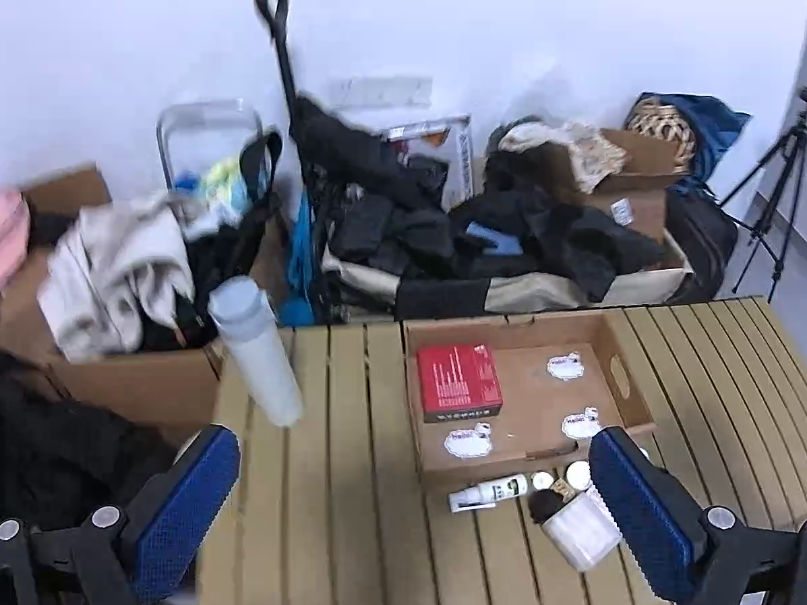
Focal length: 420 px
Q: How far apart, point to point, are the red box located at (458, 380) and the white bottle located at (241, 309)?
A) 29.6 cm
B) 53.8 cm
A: A
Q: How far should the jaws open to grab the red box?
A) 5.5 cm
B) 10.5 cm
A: B
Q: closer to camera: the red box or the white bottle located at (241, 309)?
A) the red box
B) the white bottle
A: B
